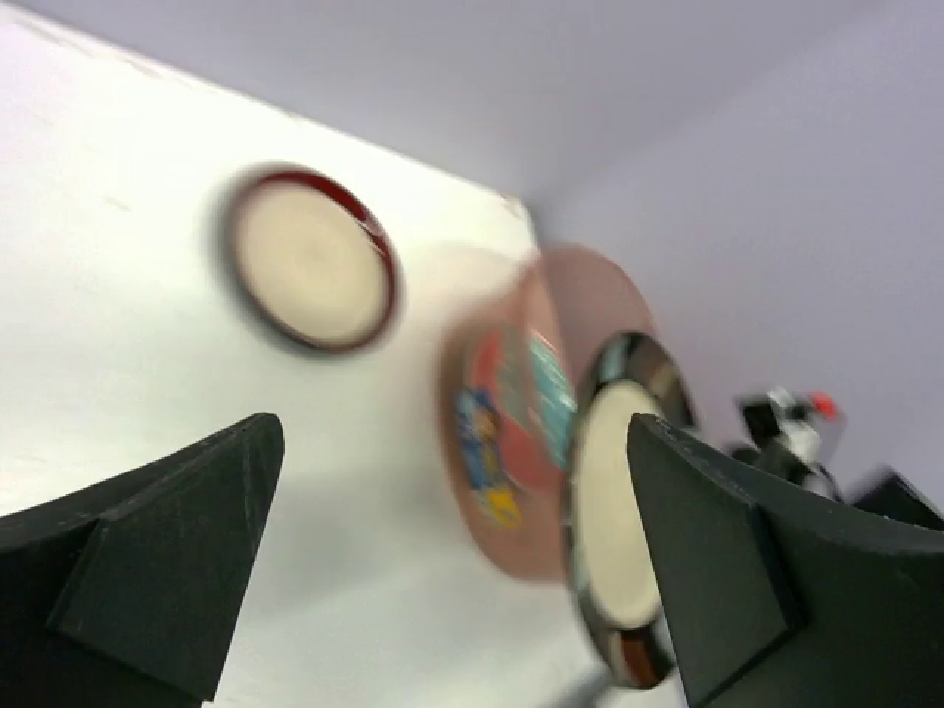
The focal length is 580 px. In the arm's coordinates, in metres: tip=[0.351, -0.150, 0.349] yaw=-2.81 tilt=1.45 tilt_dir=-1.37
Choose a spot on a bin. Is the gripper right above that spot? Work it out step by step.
Bin: pixel (516, 316)
Spot straight below the gripper: (59, 575)
Error right in the image ≈ 0.279 m
Error up in the image ≈ 0.259 m
Image right, in the arm's axes = (cos(yaw), sin(yaw)) = (cos(-2.81), sin(-2.81)) = (-0.946, -0.326)
Image up, in the arm's axes = (-sin(yaw), cos(yaw)) = (0.326, -0.946)
Move = error right * image right + error up * image up = 0.279 * (-0.946, -0.326) + 0.259 * (0.326, -0.946) = (-0.179, -0.336) m
New position = tip + move = (0.351, -0.150) + (-0.179, -0.336) = (0.172, -0.486) m
Length of the move = sqrt((-0.179)^2 + (-0.336)^2) = 0.381 m
Lined up (within 0.02 m)? 0.381 >= 0.02, so no
